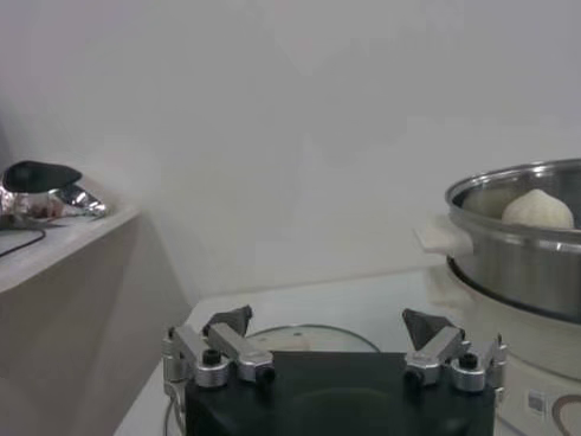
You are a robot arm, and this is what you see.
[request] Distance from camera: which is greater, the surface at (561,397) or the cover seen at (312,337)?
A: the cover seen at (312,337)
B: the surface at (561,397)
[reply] A: the cover seen at (312,337)
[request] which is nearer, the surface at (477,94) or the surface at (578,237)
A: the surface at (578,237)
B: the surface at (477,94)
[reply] A: the surface at (578,237)
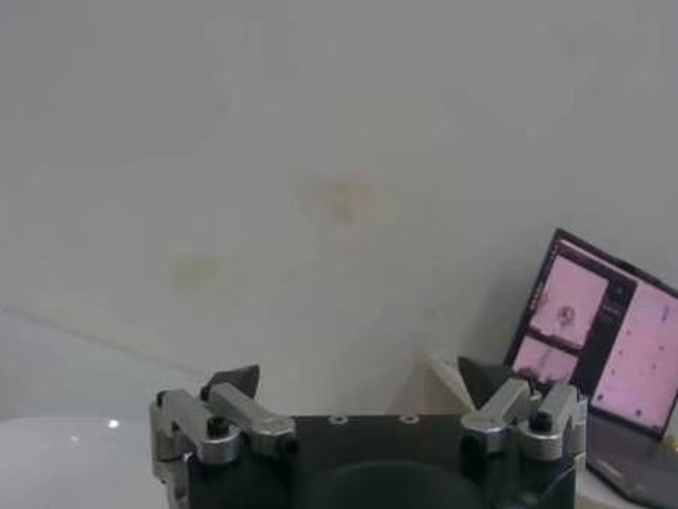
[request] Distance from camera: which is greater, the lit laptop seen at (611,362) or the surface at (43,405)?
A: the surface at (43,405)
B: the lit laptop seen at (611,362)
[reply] B: the lit laptop seen at (611,362)
